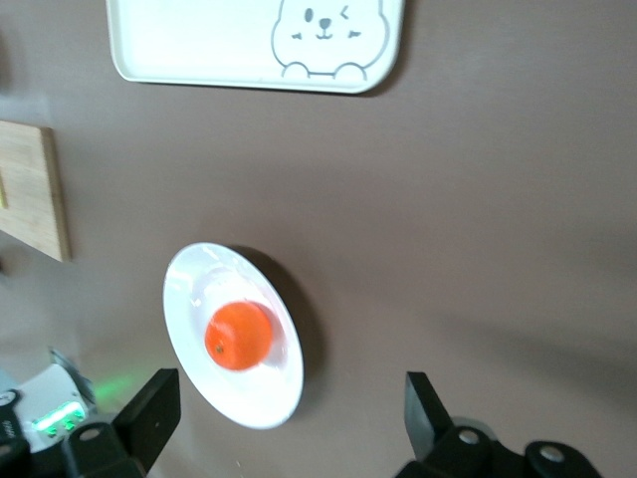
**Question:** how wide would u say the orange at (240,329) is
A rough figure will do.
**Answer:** The orange at (240,329): about 7 cm.

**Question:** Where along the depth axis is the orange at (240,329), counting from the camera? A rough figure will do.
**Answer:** It's roughly 40 cm from the lens.

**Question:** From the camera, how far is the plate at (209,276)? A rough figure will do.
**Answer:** Close to 46 cm.

